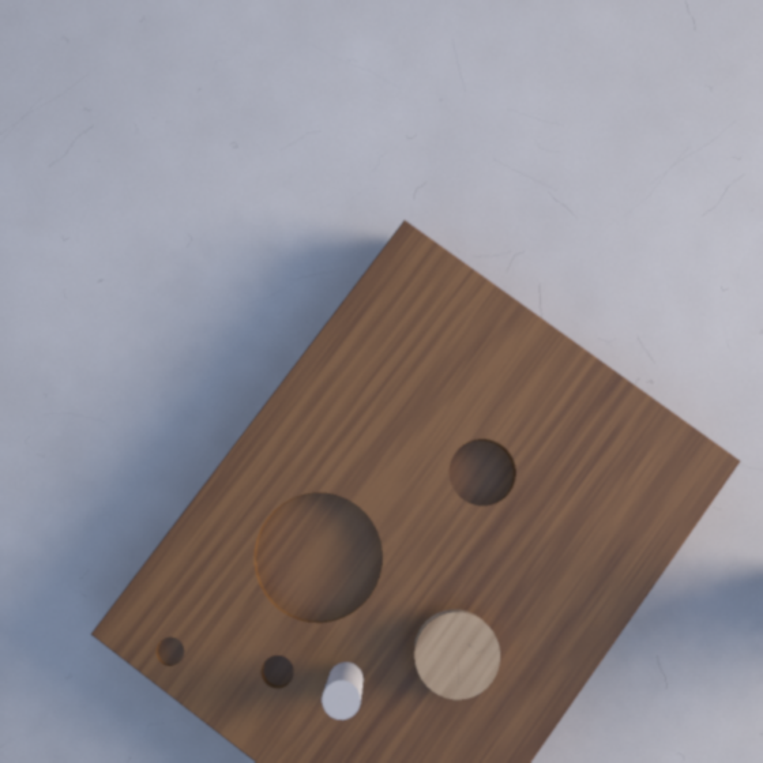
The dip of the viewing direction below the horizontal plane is 83°.
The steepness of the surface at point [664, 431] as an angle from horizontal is 0°.
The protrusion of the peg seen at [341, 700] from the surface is 3 centimeters.
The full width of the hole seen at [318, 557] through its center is 4 centimeters.
